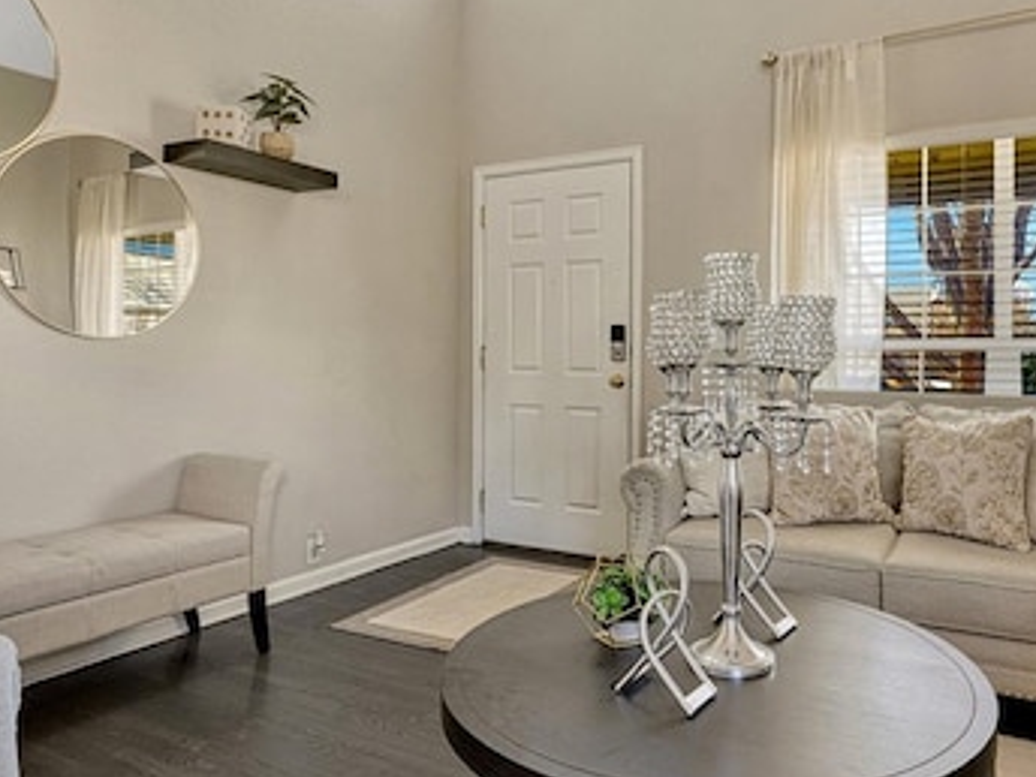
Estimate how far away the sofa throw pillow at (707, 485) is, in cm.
299.0
